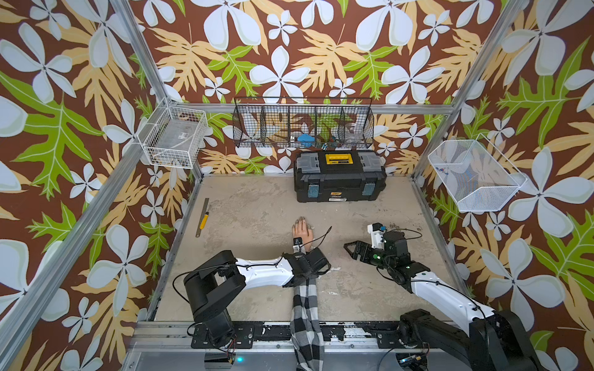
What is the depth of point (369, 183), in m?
1.01
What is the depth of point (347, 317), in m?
0.80
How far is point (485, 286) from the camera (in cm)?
80.7
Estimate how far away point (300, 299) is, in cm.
79.1
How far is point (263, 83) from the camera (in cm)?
88.2
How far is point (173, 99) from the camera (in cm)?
93.8
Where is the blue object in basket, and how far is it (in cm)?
(304, 138), 96.2 cm
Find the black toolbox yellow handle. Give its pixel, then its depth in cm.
(342, 175), 99.0 cm
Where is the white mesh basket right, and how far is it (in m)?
(479, 177), 0.831 m
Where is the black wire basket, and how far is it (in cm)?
(324, 122), 99.5 cm
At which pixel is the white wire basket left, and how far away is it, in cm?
(172, 137), 86.8 cm
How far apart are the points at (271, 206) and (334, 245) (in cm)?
35.2
